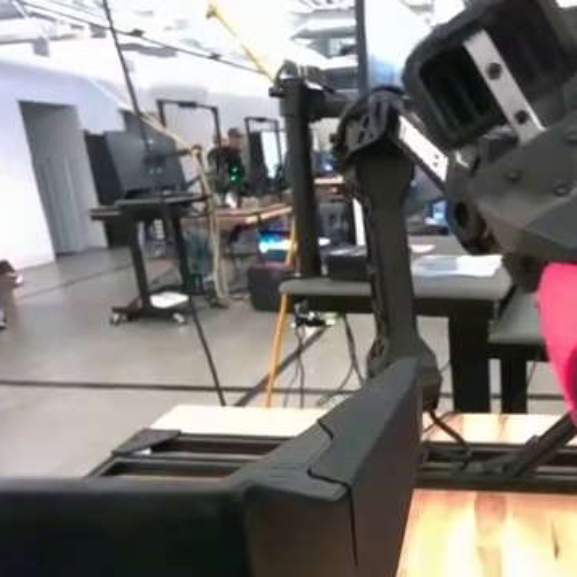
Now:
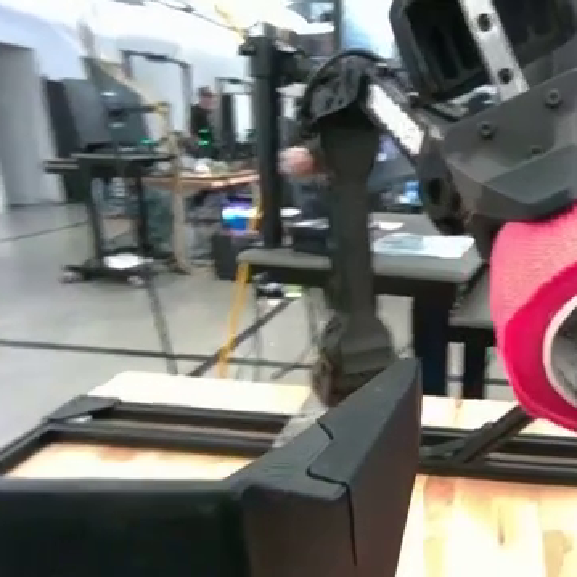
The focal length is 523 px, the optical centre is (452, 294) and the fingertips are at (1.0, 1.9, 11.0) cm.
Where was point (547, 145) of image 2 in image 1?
[573, 180]
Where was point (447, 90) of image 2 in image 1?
[466, 136]
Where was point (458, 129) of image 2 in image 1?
[485, 174]
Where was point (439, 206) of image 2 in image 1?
[467, 230]
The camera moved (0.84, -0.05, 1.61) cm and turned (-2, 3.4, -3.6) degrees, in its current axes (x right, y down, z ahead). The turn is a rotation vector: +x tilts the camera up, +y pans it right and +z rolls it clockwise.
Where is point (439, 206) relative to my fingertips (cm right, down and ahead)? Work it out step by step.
Match in image 1: (467, 230)
Lens distortion: small
With the camera's turn undone = (467, 230) rotated by (2, -3.4, 3.6) degrees = (441, 212)
Shift in y = 212 − 206 = 6 px, too small to triangulate
Depth by eye ≈ 31.7 cm
Right of the camera = (x − centre x) × depth / focal length = (439 − 452) × 31.7 / 523 = -0.8 cm
Down from the camera = (y − centre y) × depth / focal length = (206 − 294) × 31.7 / 523 = -5.3 cm
From the fingertips = (right, down, depth) − fingertips = (-0.8, -5.3, 31.7) − (1.0, 1.9, 11.0) = (-1.8, -7.2, 20.7) cm
If I closed now, would that point be between the fingertips? no
